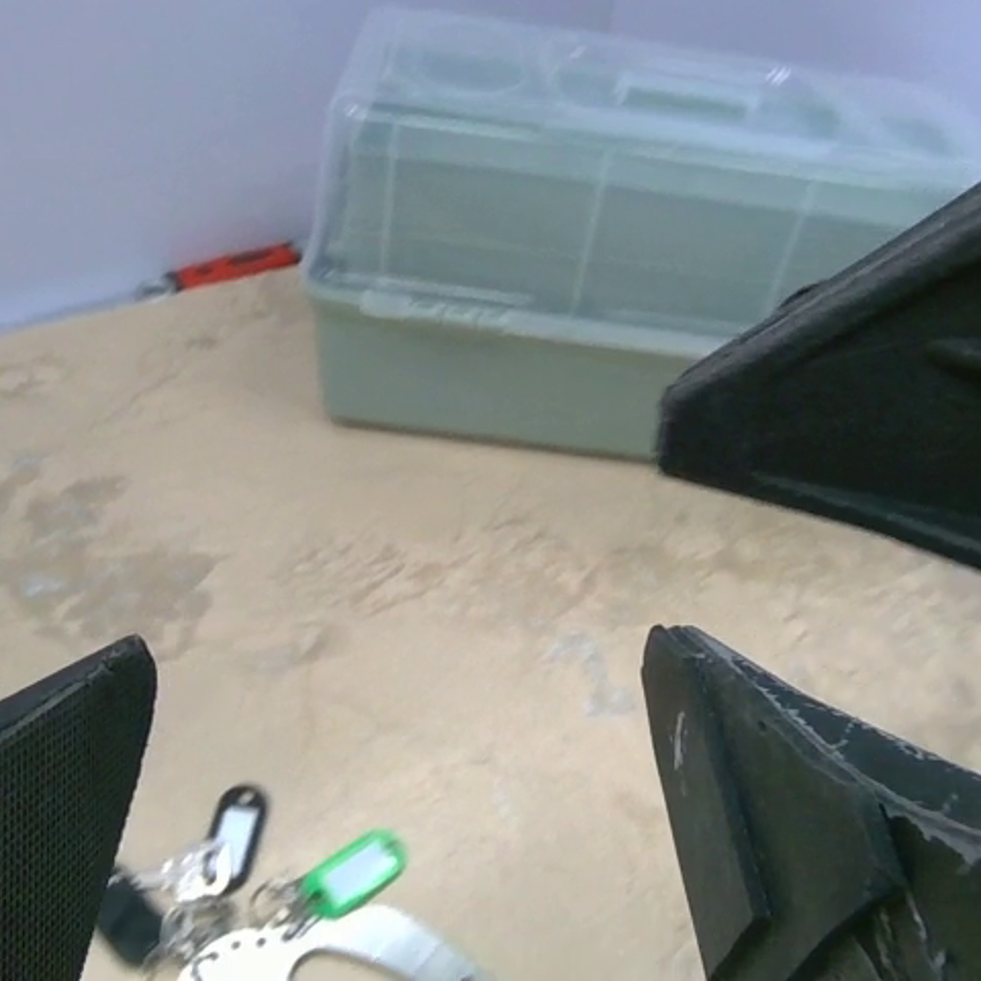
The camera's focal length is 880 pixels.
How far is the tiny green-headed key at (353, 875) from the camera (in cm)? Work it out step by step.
True span ≈ 4.6 cm
Opposite edges: (309, 906), (400, 844)
Span in the image = sqrt((400 - 309)^2 + (906 - 844)^2) = 110 px
Distance = focal length * true span / span in the image = 880 * 4.6 / 110 = 36.8 cm
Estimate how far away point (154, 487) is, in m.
0.527
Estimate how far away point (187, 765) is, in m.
0.401
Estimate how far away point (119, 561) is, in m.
0.483
